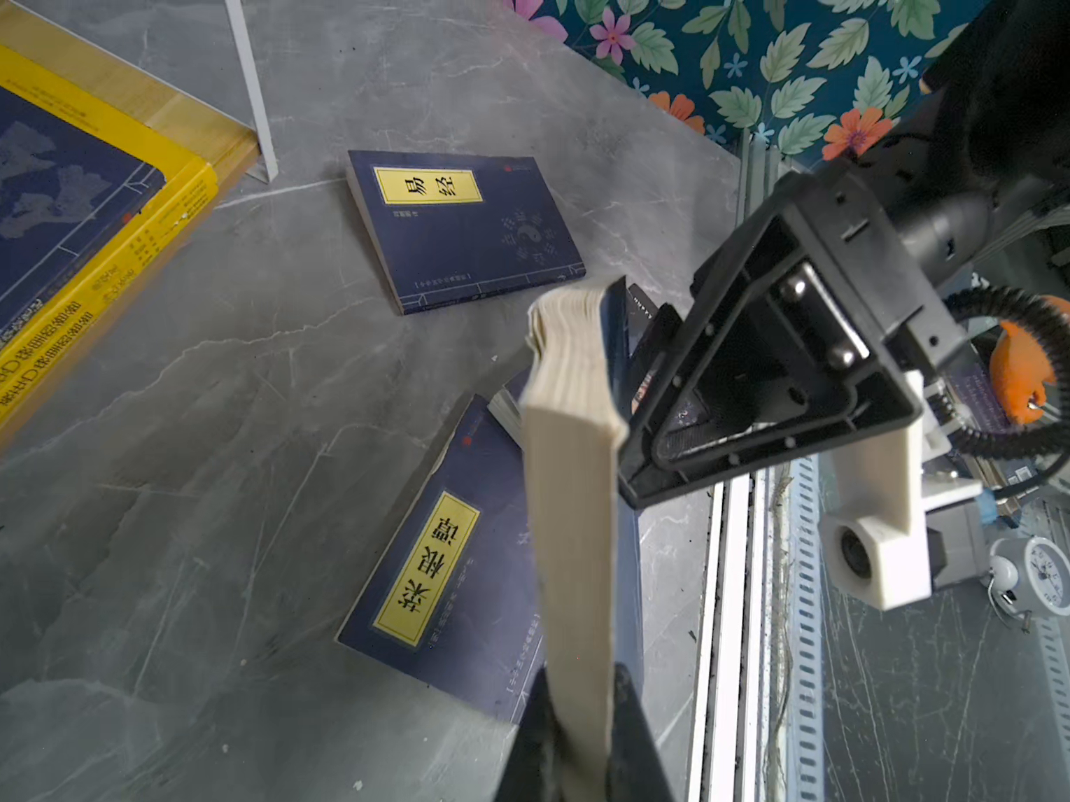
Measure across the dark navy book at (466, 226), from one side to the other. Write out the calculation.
True size ~ 13.6 cm
Opposite edges: (451, 154), (481, 298)
Size in pixels = sqrt((481 - 451)**2 + (298 - 154)**2) = 147 px
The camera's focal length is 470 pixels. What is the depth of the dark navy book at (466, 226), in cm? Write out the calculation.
Depth = focal length * true size / size in pixels = 470 * 13.6 / 147 = 43.5 cm
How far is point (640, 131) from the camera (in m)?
0.61
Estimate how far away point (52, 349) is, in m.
0.25
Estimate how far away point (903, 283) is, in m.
0.13
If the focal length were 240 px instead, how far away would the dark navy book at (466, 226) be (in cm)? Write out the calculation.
Depth = focal length * true size / size in pixels = 240 * 13.6 / 147 = 22.2 cm
